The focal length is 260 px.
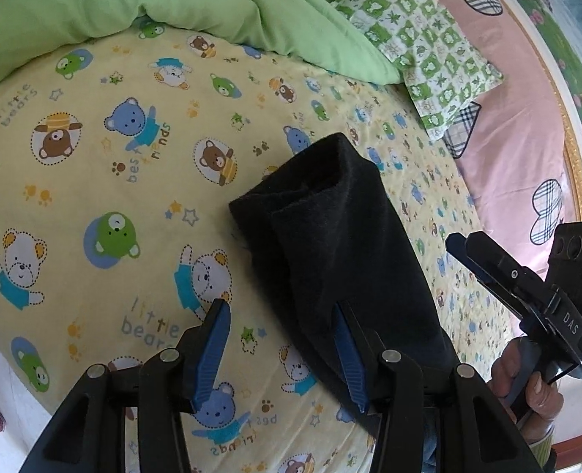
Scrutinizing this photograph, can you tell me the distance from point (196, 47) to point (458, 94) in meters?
0.492

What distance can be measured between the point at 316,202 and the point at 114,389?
0.115 m

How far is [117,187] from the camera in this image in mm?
106

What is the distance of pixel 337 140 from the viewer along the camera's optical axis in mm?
162

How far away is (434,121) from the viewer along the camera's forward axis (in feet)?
1.478

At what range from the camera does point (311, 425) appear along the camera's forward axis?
139mm

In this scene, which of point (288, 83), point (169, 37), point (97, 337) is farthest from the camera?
point (288, 83)

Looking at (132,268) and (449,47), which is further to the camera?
(449,47)

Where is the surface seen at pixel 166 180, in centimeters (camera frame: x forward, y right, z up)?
(12.6, -6.6, 3.0)

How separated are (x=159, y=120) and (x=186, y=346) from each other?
127 millimetres

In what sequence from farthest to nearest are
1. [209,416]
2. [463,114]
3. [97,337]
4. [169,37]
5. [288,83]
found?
[463,114] > [288,83] > [169,37] > [209,416] > [97,337]

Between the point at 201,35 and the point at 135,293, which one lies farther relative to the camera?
the point at 201,35

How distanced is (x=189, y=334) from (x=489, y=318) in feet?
2.358

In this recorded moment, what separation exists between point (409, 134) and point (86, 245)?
0.494 m

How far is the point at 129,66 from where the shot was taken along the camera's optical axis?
4.82 inches

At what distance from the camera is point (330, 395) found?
155 mm

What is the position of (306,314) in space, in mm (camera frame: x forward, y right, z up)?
(129, 8, -40)

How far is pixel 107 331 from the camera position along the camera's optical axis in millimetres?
91

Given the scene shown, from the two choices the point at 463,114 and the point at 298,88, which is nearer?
the point at 298,88

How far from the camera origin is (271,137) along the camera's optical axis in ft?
0.637

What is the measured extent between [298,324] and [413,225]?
0.847ft

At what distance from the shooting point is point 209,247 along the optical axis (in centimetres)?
13.3

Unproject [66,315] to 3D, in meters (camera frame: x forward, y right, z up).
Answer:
(0.080, -0.099, -0.035)
